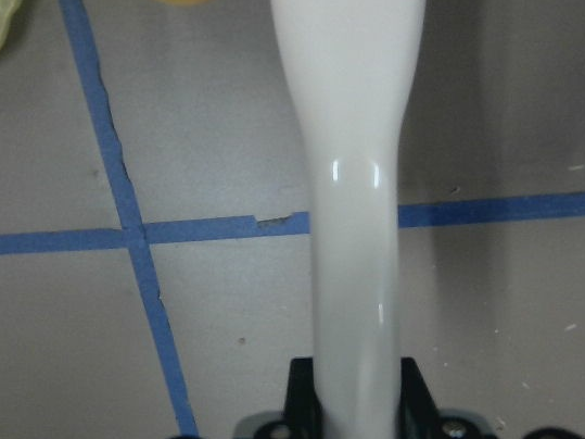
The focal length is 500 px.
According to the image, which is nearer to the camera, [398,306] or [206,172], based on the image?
[398,306]

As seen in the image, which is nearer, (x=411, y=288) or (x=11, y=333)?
(x=411, y=288)

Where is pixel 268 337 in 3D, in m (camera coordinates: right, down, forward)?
(-0.011, 0.054, 0.232)

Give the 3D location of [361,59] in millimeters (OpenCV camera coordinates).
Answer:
(16, -38, 117)

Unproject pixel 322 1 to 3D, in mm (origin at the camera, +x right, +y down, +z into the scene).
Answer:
(7, -50, 115)

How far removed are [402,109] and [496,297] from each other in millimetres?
116

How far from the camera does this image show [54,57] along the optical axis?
7.72 inches

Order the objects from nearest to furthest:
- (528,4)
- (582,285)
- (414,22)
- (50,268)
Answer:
(414,22) → (528,4) → (582,285) → (50,268)

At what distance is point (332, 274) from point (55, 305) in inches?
6.80

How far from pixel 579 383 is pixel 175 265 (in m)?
0.183

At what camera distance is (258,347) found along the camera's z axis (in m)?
0.235

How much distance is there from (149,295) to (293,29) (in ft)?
0.504

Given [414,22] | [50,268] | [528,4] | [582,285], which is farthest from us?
[50,268]

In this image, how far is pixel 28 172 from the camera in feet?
0.716

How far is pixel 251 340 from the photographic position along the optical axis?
0.768 ft

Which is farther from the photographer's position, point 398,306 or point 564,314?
point 564,314

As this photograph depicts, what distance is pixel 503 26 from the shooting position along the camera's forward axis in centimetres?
16.5

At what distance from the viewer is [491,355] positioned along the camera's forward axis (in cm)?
21.7

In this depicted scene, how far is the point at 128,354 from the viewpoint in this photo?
0.249 metres

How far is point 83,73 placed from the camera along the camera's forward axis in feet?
0.645

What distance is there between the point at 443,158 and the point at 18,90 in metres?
0.169

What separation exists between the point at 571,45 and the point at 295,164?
105mm

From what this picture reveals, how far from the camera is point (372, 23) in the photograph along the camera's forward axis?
115 mm
